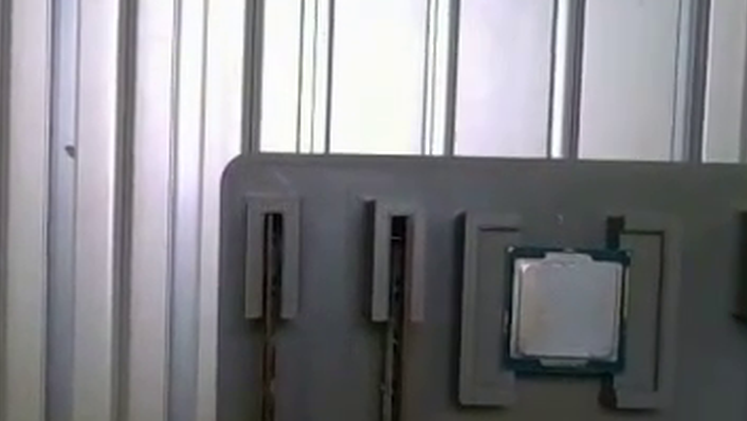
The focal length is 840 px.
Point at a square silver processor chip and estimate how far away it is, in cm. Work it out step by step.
Position in the image: (566, 322)
Edge pixels: (564, 367), (569, 251)
Size in pixels = sqrt((569 - 564)**2 + (367 - 251)**2) = 116 px
True size ~ 3.4 cm
Distance from the camera = focal length * true size / size in pixels = 840 * 3.4 / 116 = 24.6 cm
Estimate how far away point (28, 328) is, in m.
0.27
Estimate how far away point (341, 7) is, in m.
0.26
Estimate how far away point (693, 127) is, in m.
0.26
